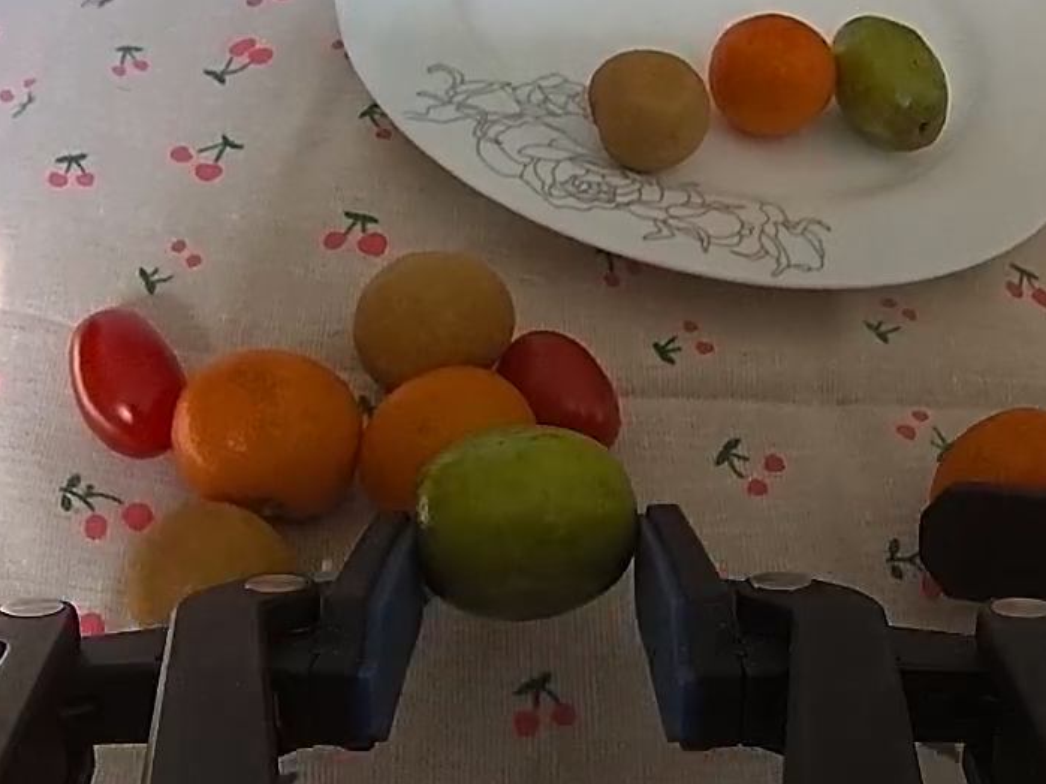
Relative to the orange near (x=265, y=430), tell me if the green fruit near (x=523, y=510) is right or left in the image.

Right.

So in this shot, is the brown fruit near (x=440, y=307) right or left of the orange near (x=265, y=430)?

Right.

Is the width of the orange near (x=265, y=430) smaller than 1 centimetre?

No.

